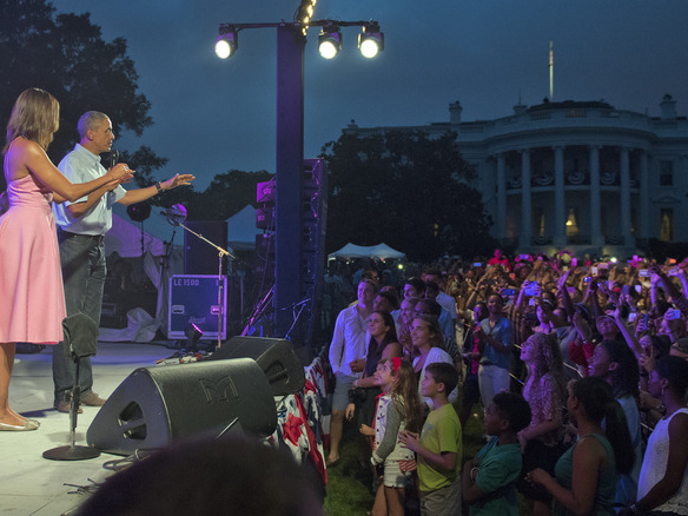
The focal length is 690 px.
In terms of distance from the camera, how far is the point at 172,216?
8722mm

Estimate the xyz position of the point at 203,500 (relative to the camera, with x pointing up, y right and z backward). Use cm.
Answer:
(-26, -15, -73)

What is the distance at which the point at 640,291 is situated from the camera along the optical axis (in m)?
12.3

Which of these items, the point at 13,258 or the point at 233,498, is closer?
the point at 233,498

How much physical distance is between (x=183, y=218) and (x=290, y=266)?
159 cm

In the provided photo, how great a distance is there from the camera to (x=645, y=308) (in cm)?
1095

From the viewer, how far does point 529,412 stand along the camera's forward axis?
4763mm

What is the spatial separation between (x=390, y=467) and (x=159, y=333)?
10.9 m

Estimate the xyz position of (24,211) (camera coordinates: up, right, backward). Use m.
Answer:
(0.28, -1.90, -4.10)

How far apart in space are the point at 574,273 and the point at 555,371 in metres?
9.07

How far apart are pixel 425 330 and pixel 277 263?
368cm

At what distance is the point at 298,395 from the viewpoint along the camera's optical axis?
17.4 feet

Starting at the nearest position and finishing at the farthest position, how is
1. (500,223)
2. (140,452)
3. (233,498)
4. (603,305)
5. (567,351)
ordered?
1. (233,498)
2. (140,452)
3. (567,351)
4. (603,305)
5. (500,223)

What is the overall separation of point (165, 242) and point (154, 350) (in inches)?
156

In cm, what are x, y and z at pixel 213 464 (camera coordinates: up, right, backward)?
(-23, -14, -76)

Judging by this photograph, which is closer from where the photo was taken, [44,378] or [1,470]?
[1,470]

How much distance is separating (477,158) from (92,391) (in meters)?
65.7

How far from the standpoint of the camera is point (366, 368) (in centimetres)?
669

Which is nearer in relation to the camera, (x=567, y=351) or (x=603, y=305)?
(x=567, y=351)

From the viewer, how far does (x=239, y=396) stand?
3.49 metres

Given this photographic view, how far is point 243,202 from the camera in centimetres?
7318

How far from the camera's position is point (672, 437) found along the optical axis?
158 inches

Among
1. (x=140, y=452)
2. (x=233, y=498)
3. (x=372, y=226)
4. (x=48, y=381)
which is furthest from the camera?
(x=372, y=226)
